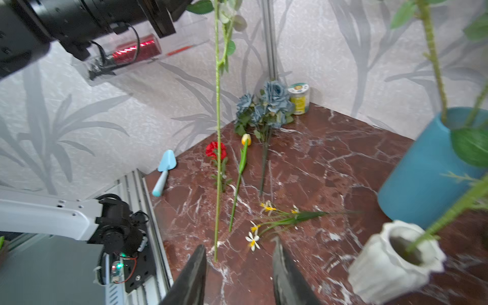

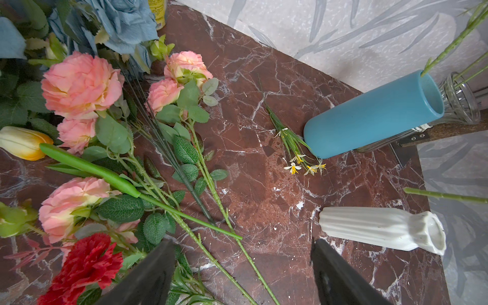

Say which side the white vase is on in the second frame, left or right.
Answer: right
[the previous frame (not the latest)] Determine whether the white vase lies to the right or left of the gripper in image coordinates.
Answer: right
